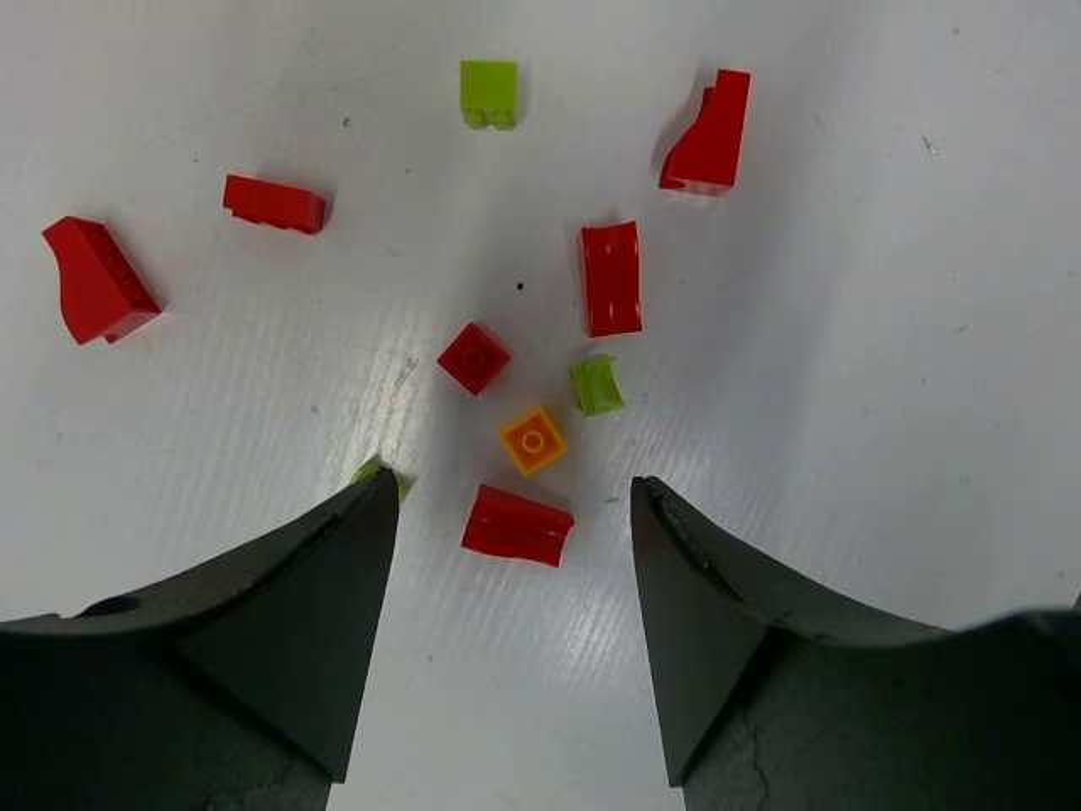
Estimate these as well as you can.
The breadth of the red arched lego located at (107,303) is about 2.1 centimeters.
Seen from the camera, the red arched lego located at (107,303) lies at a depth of 18.8 centimeters.
